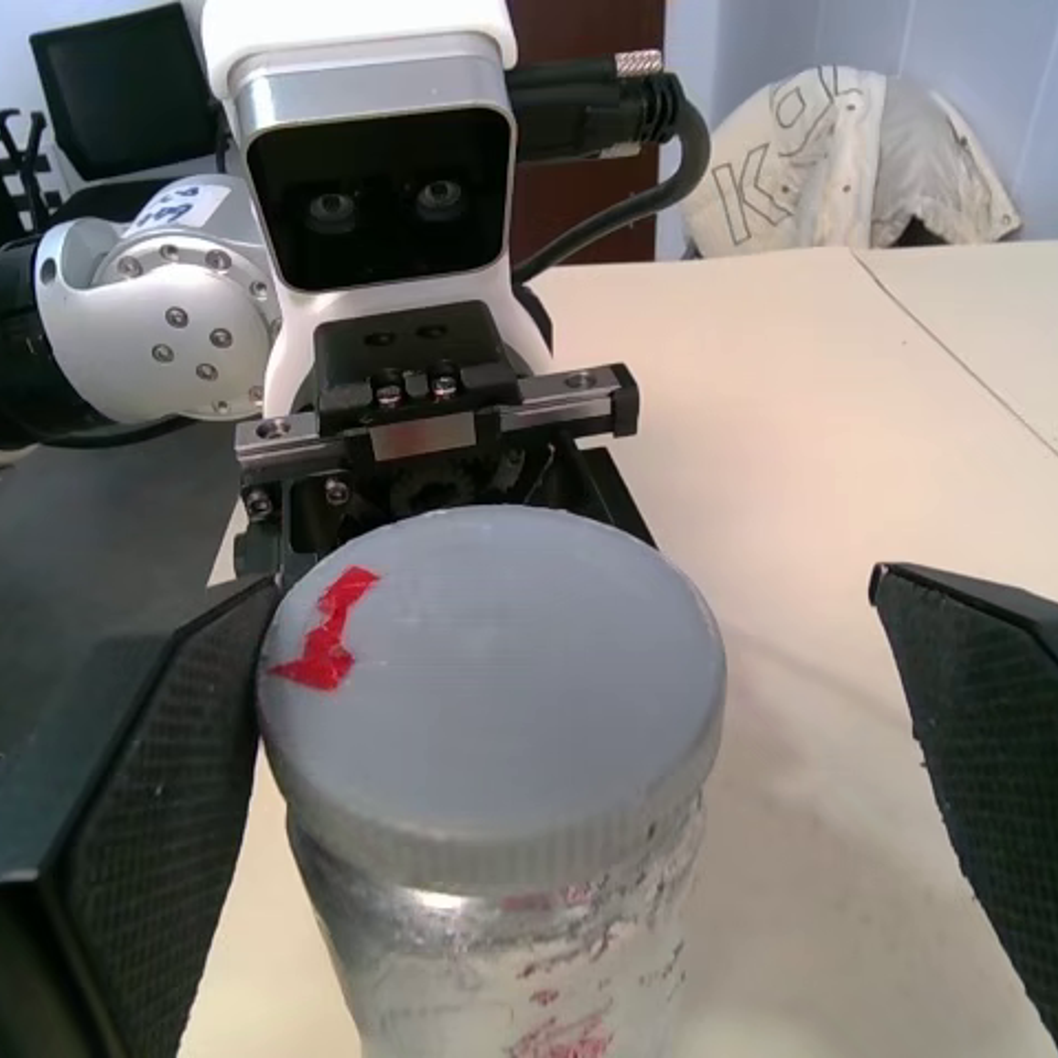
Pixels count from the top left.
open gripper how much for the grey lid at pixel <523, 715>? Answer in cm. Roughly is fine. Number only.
5
